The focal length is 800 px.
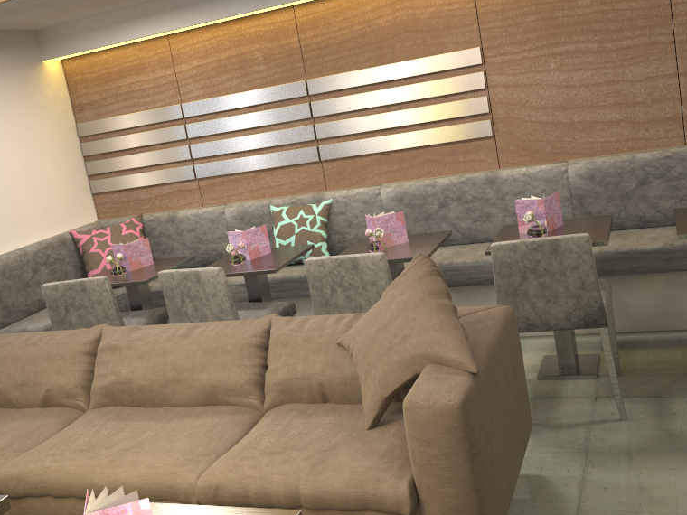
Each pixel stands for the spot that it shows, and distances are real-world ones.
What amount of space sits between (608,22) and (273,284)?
230 centimetres

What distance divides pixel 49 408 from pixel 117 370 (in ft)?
1.36

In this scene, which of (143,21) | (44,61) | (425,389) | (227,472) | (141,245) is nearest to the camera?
(425,389)

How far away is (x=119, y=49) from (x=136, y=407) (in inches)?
117

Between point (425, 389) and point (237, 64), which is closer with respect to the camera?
point (425, 389)

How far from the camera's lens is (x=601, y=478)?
2.81 meters

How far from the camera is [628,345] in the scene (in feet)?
12.9

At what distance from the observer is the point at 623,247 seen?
3.92 metres

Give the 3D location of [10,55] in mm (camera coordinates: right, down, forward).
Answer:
(-2119, -1285, 4963)

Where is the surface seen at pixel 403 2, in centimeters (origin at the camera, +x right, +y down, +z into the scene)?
(34, -145, 450)

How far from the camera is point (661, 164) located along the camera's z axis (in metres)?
4.10

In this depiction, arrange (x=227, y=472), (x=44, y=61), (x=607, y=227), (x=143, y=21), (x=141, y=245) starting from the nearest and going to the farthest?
(x=227, y=472) → (x=607, y=227) → (x=141, y=245) → (x=143, y=21) → (x=44, y=61)

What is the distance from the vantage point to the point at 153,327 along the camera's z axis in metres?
3.33

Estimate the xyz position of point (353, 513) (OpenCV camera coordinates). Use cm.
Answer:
(3, 73, 230)

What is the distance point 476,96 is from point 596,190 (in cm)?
84

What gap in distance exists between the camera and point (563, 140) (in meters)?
4.40

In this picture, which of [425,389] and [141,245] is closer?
[425,389]

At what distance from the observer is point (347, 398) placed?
2.75m

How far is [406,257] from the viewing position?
365 centimetres

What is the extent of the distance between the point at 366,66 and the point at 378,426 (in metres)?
2.69

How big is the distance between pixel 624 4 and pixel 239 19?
2228mm

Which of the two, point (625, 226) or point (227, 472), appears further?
point (625, 226)

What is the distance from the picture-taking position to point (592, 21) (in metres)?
4.19
